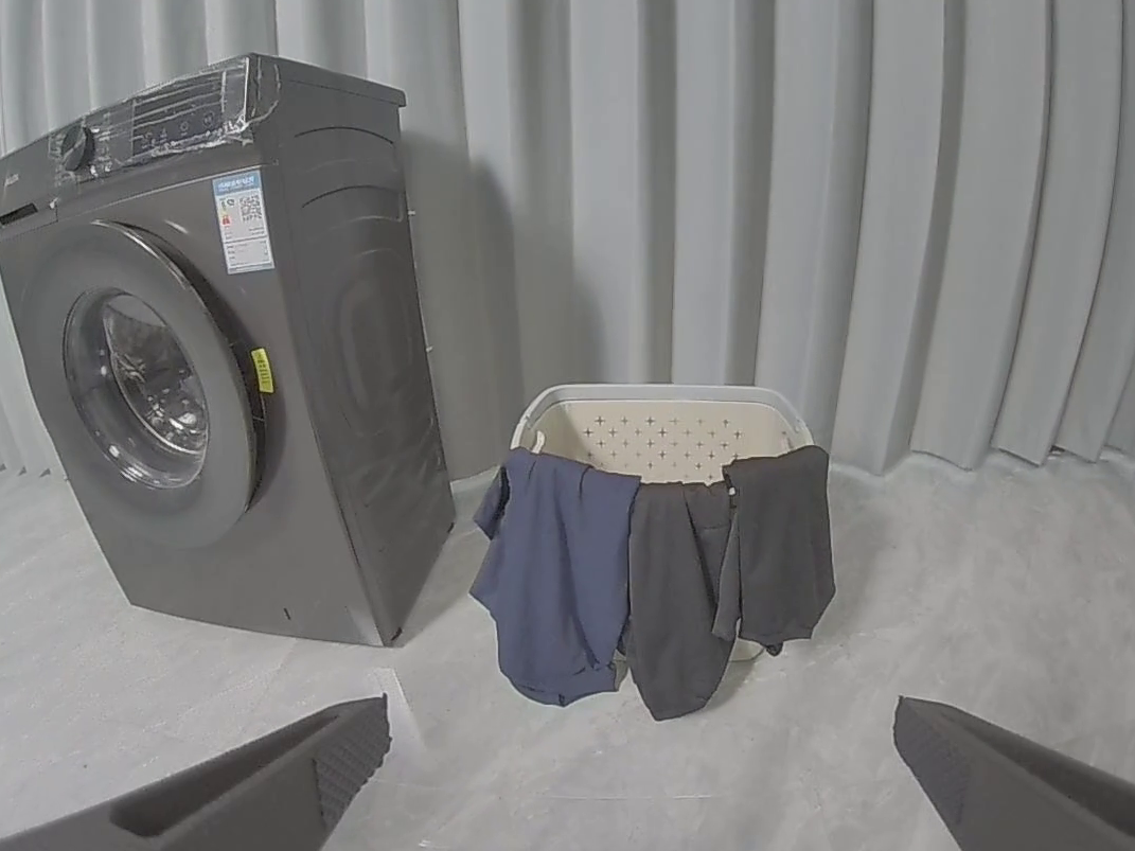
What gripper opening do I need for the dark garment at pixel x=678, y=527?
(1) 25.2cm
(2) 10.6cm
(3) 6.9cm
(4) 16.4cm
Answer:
(2) 10.6cm
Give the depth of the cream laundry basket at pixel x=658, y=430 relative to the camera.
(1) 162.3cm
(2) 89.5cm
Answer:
(2) 89.5cm
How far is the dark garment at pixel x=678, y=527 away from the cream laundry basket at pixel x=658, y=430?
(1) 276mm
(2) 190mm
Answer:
(1) 276mm
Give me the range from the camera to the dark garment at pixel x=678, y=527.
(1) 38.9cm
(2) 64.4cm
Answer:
(2) 64.4cm
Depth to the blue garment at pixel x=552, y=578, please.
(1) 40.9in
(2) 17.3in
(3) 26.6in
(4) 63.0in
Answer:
(3) 26.6in
